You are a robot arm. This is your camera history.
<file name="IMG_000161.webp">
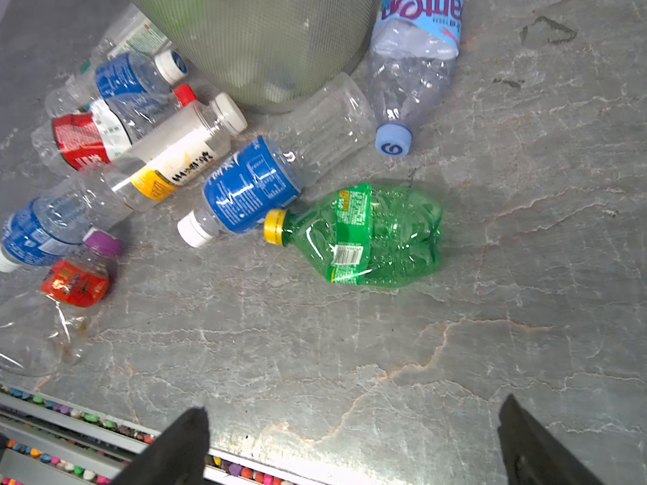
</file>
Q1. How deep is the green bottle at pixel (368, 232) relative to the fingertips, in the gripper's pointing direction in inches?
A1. The green bottle at pixel (368, 232): 7.9 in.

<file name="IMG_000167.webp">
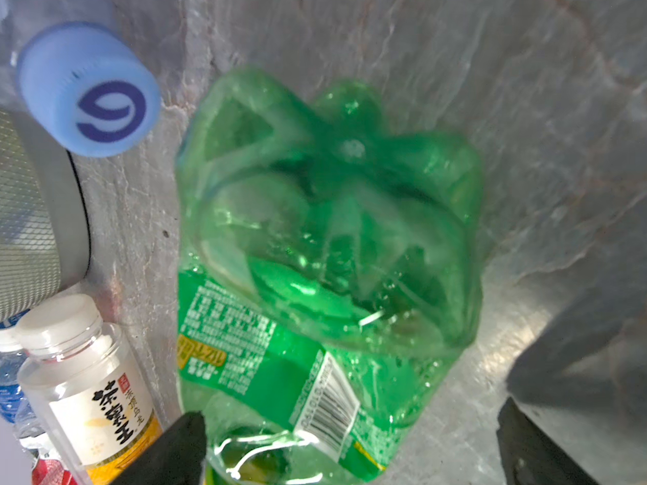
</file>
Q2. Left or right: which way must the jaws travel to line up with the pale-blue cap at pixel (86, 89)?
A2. Left, as far as I can tell.

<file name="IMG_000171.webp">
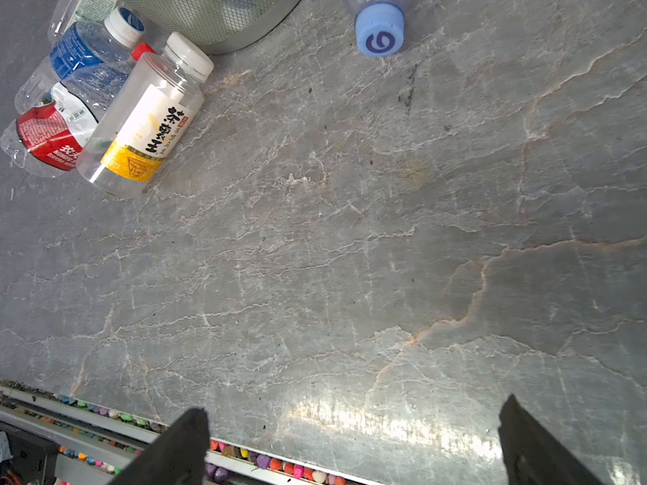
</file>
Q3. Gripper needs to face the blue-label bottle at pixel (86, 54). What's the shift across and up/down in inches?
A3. Jog 10.4 in left and 3.1 in up.

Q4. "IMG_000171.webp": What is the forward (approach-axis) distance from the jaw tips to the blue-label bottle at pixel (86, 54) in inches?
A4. Roughly 12.7 in ahead of the tips.

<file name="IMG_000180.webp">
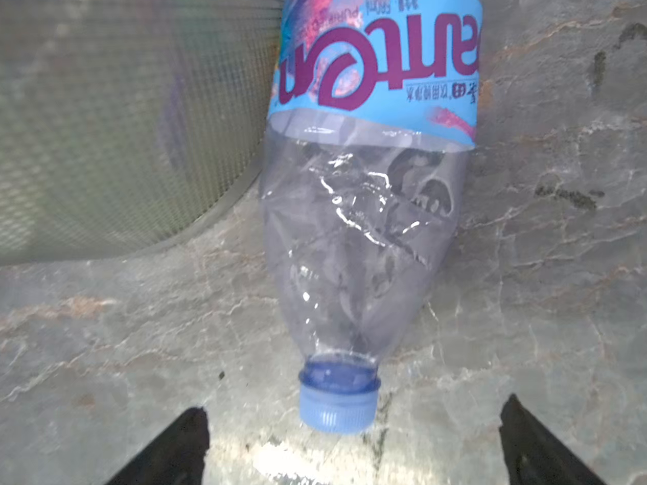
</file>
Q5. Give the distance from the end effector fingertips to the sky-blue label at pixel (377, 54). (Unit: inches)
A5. Distance is 4.3 in.

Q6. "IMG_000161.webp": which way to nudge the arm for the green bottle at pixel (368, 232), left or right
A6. Confirmed: right.

